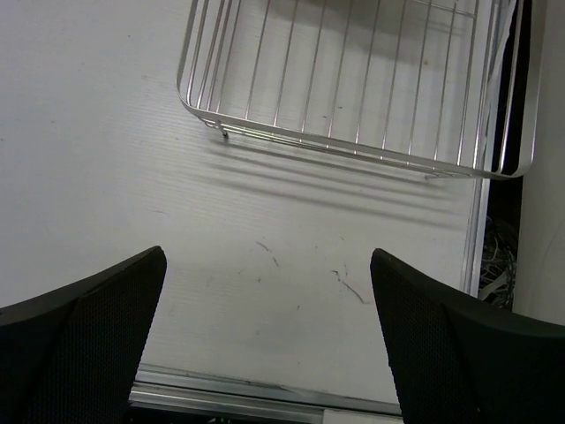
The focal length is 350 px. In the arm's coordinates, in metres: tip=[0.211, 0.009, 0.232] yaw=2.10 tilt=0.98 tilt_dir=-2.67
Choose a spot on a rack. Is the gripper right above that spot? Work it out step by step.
Rack: at (381, 81)
Going straight down, the gripper lands at: (257, 252)
Error right in the picture ≈ 0.141 m
Error up in the picture ≈ 0.197 m
Picture right, in the arm's axes = (cos(yaw), sin(yaw)) = (cos(2.10), sin(2.10)) = (-0.505, 0.863)
Picture up, in the arm's axes = (-sin(yaw), cos(yaw)) = (-0.863, -0.505)
Move = error right × picture right + error up × picture up = 0.141 × (-0.505, 0.863) + 0.197 × (-0.863, -0.505) = (-0.241, 0.022) m
Goal = tip + move = (0.211, 0.009) + (-0.241, 0.022) = (-0.030, 0.031) m
Length of the move = √((-0.241)² + 0.022²) = 0.242 m
Lined up (within 0.02 m)? 0.242 ≥ 0.02, so no
